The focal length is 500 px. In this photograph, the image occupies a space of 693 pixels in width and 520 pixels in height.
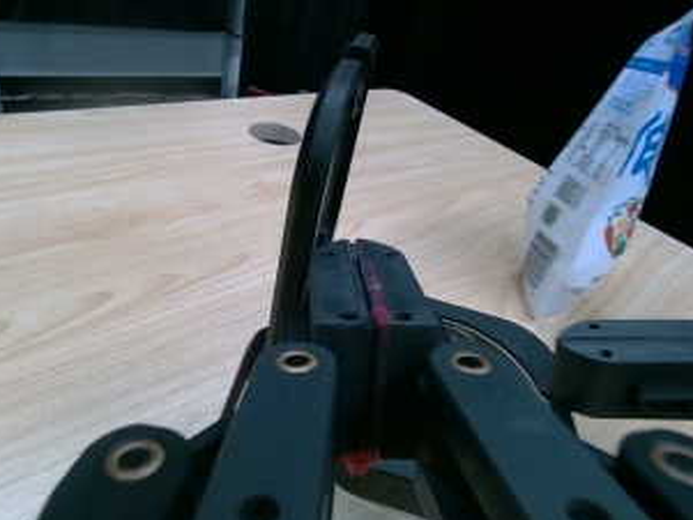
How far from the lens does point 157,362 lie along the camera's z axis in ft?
0.749

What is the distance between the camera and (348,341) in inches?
3.16

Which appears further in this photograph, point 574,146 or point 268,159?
point 268,159

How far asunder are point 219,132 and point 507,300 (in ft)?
0.907

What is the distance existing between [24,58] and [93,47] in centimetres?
18.7

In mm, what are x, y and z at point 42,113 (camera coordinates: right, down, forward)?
(-249, -120, 387)

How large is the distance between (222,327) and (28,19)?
1492mm

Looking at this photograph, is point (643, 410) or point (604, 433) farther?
point (604, 433)

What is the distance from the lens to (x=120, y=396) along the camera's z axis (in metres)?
0.209

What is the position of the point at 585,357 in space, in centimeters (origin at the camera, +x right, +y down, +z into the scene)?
(6.3, 2.6, 13.7)

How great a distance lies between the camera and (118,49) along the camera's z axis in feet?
4.658

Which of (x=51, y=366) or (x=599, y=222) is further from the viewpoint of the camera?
(x=599, y=222)

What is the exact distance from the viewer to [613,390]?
5.43 inches

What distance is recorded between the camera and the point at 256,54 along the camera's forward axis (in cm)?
172.2

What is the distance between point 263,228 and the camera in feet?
1.098

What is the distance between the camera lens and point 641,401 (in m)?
0.136

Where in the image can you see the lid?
[323,176]

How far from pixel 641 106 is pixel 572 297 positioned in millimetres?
119
